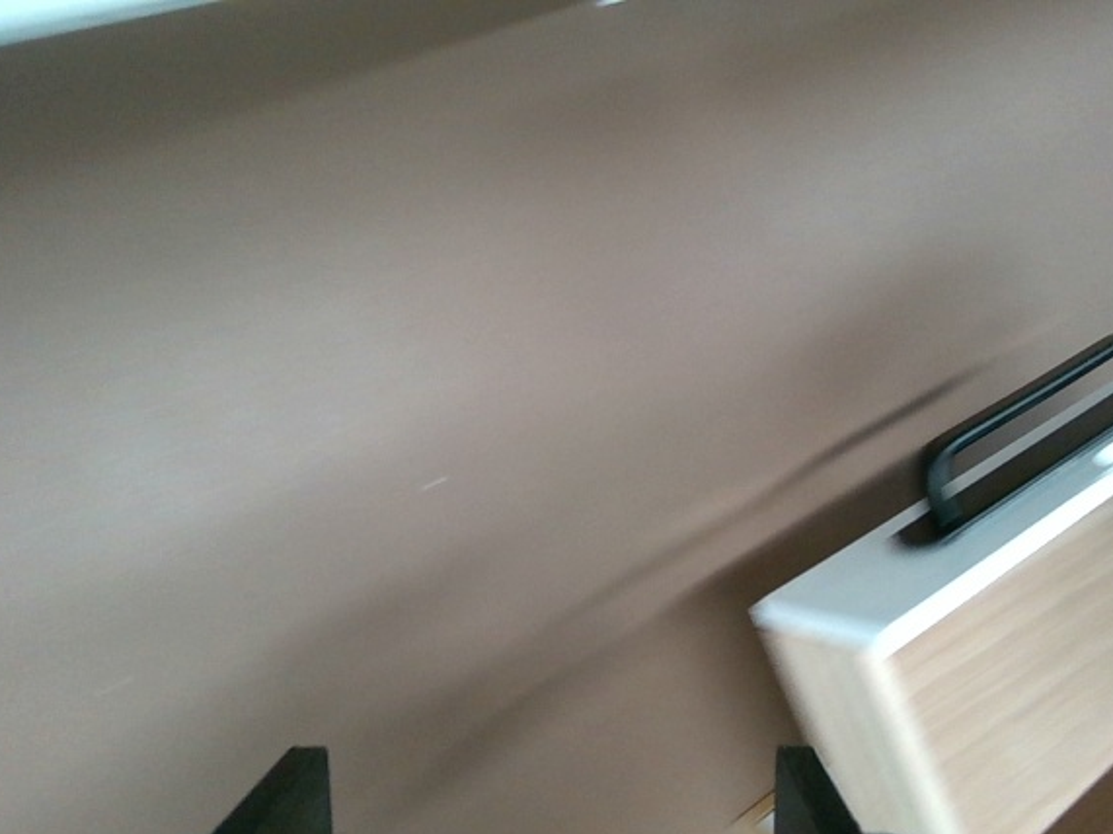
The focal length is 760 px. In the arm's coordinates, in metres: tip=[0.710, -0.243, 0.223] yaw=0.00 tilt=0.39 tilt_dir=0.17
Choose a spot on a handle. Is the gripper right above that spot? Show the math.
Handle: pixel (950, 517)
Where the gripper would land: (411, 593)
Gap right in the picture ≈ 0.222 m
Gap up in the picture ≈ 0.037 m
Picture right, in the arm's axes = (cos(yaw), sin(yaw)) = (cos(0.00), sin(0.00)) = (1.000, 0.000)
Picture up, in the arm's axes = (-sin(yaw), cos(yaw)) = (0.000, 1.000)
Move = gap right × picture right + gap up × picture up = 0.222 × (1.000, 0.000) + 0.037 × (0.000, 1.000) = (0.222, 0.037) m
Target = tip + move = (0.710, -0.243) + (0.222, 0.037) = (0.932, -0.206) m
Distance to move = √(0.222² + 0.037²) = 0.225 m
Lined up (within 0.02 m)? 0.225 ≥ 0.02, so no
